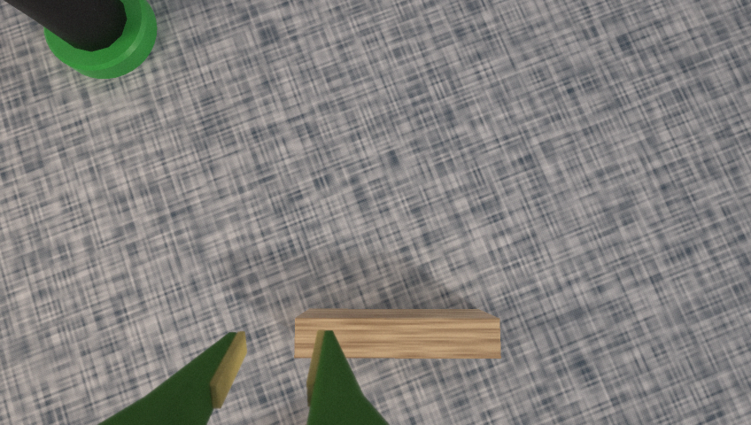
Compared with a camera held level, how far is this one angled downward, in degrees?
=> 83
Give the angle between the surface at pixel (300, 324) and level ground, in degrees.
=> 2
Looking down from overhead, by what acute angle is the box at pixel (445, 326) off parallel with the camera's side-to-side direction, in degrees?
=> 0
